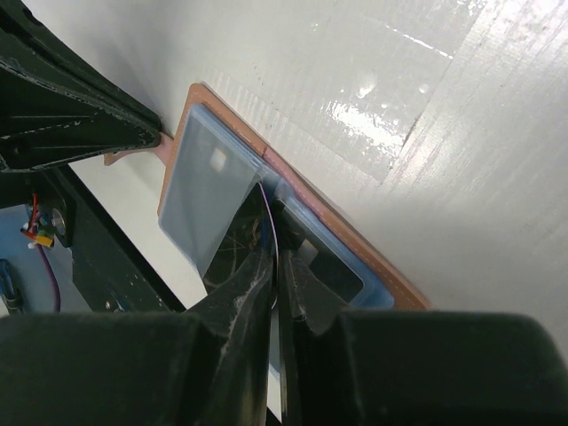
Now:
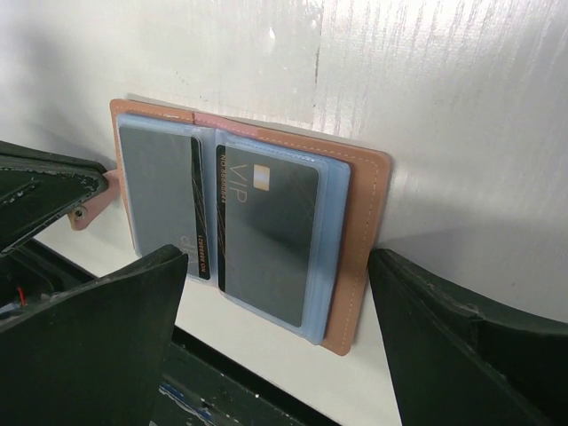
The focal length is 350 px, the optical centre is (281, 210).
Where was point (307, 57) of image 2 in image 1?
[403, 117]
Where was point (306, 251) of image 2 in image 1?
hidden
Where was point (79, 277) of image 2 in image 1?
[93, 208]
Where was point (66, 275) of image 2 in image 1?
[81, 201]
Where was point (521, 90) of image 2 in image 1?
out of view
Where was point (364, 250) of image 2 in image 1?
hidden
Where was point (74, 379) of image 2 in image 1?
on the gripper
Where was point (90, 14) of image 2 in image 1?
out of view
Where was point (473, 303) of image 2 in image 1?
on the gripper
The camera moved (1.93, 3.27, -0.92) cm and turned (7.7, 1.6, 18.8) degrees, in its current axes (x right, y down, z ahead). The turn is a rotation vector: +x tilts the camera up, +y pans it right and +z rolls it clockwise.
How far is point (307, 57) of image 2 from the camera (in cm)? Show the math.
In image 1: (403, 117)
Lens distortion: small
With the camera's turn undone = (403, 117) rotated by (-7.7, -1.6, -18.8) degrees = (361, 135)
Disparity in y = 135 − 57 = 78 px
Pixels from centre = 135 − 210 = -75 px
Depth = (focal length × move down − pixels from centre × move ahead) / disparity = (350 × 3.27 − (-75) × (-0.92)) / 78 = (1144.5 − 69) / 78 = 1075.5 / 78 = 13.8 cm
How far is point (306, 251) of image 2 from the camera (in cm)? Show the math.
In image 1: hidden, so can't triangulate
Estimated depth ≈ 16.2 cm
